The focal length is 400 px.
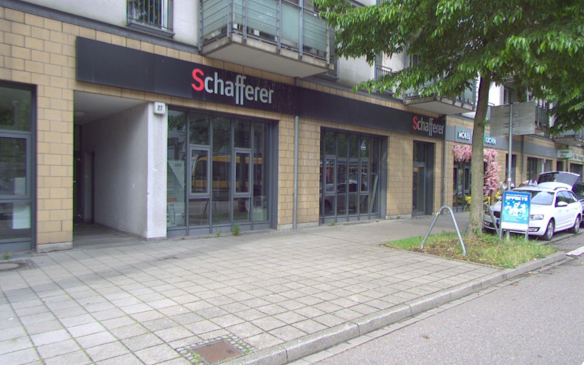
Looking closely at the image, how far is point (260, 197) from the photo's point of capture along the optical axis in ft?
46.1

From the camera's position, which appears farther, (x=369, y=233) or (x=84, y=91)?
(x=369, y=233)

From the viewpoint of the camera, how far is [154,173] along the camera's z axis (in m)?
8.71

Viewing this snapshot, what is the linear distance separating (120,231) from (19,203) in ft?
8.77

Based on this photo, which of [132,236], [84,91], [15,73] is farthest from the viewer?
[132,236]

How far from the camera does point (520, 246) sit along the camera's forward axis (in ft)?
29.8

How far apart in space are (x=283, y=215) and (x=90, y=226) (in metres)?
5.35

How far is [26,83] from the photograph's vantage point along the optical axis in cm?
721

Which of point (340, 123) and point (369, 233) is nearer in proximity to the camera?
point (369, 233)

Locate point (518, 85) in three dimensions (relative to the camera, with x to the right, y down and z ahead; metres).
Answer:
(6.33, -2.62, 11.48)

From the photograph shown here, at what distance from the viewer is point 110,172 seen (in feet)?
34.1

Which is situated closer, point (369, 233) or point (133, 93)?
point (133, 93)

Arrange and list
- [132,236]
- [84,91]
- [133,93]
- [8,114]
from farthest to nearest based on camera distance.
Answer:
[8,114] → [132,236] → [133,93] → [84,91]

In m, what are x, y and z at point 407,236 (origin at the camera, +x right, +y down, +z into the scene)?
(2.97, 1.34, 10.40)

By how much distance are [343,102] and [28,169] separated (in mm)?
8692

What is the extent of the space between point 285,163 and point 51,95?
19.5 feet

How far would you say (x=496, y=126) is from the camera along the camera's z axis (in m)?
10.3

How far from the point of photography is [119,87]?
807 centimetres

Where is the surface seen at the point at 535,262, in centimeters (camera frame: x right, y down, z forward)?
(458, 146, 774)

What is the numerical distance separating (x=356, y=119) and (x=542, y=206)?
5.88m

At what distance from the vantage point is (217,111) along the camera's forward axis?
10.0m

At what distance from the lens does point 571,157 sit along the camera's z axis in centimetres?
3015

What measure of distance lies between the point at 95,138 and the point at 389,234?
867 centimetres
